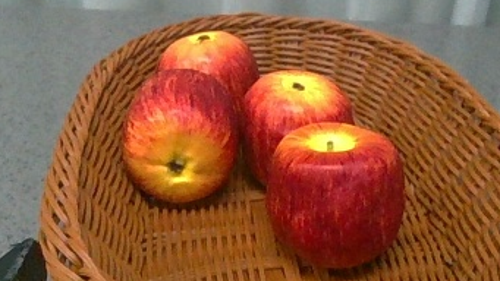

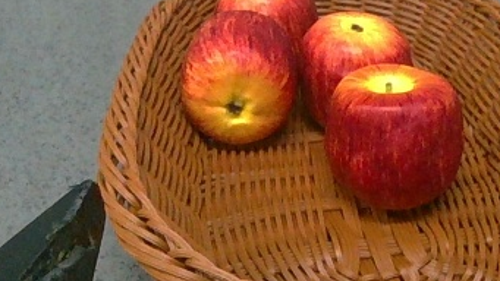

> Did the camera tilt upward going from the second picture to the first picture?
yes
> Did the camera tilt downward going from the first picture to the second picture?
yes
